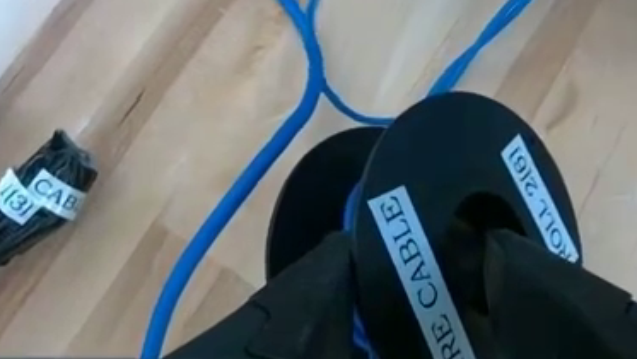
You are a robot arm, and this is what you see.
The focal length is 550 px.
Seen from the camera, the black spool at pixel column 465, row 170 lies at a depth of 10.8 cm.
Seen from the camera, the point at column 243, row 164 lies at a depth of 18.0 cm.
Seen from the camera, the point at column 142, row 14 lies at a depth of 20.5 cm.
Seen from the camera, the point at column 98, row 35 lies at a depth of 20.7 cm.
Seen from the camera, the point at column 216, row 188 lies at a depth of 17.9 cm.
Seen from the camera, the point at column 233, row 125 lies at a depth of 18.4 cm.
